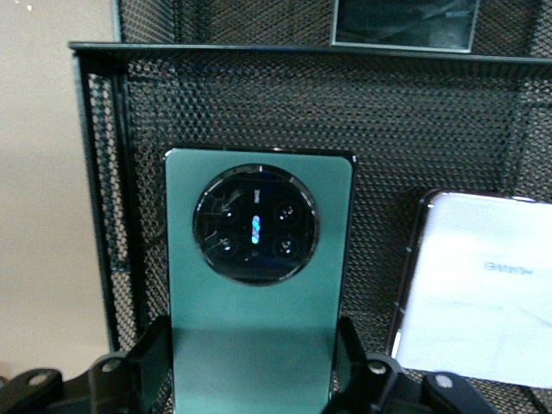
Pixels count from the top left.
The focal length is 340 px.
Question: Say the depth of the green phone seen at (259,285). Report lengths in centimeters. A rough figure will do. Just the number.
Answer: 13

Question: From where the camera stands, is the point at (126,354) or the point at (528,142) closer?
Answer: point at (126,354)

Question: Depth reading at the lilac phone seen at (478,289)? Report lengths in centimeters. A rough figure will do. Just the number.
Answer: 14

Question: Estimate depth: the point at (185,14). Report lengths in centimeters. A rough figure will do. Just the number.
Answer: 20

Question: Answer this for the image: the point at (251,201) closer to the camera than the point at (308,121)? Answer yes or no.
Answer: Yes

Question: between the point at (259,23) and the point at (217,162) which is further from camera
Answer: point at (259,23)

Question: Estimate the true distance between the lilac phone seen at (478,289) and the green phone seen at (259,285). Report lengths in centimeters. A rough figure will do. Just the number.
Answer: 9

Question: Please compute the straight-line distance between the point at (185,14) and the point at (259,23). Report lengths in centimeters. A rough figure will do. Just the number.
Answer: 6

